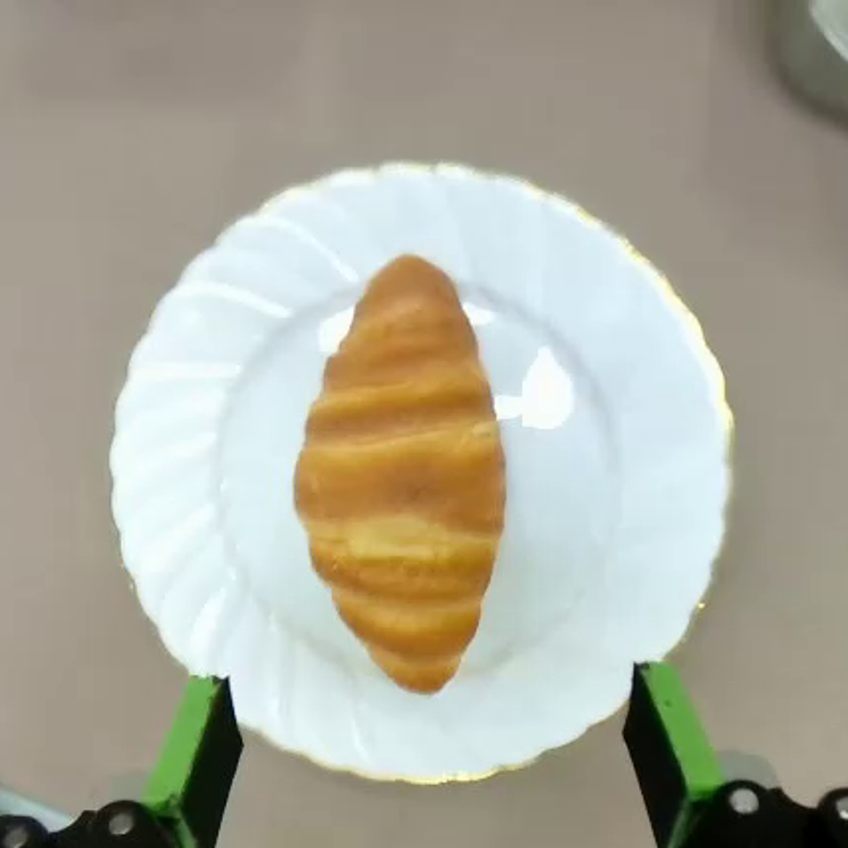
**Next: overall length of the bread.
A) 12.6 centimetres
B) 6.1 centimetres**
A)

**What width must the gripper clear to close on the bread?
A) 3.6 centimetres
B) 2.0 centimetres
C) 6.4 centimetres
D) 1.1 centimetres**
C)

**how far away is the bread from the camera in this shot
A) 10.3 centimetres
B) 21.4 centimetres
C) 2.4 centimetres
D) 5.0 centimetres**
B)

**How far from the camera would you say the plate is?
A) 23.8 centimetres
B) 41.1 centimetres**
A)

